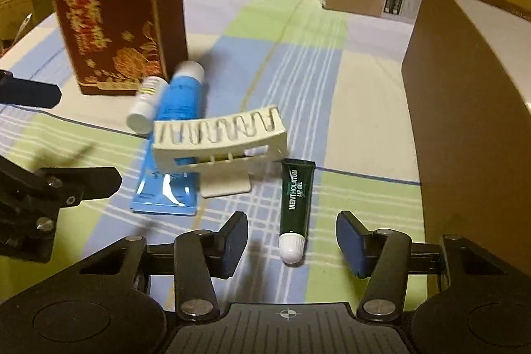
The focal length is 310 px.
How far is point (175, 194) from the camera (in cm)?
20.1
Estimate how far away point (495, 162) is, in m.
0.12
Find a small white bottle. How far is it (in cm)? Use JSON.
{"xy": [142, 115], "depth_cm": 22.8}
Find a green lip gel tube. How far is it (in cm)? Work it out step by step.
Pixel: (296, 172)
Edge pixels: (280, 211), (309, 212)
Span in pixels = sqrt((309 - 280)^2 + (212 - 211)^2) = 29 px
Actual span ≈ 1.8 cm
Depth = focal length * actual span / span in pixels = 310 * 1.8 / 29 = 19.2 cm
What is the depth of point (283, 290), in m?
0.17
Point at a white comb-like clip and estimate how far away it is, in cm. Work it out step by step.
Pixel: (225, 145)
Edge pixels: (155, 162), (286, 145)
Span in pixels = sqrt((286 - 155)^2 + (162 - 145)^2) = 132 px
Actual span ≈ 8.6 cm
Depth = focal length * actual span / span in pixels = 310 * 8.6 / 132 = 20.2 cm
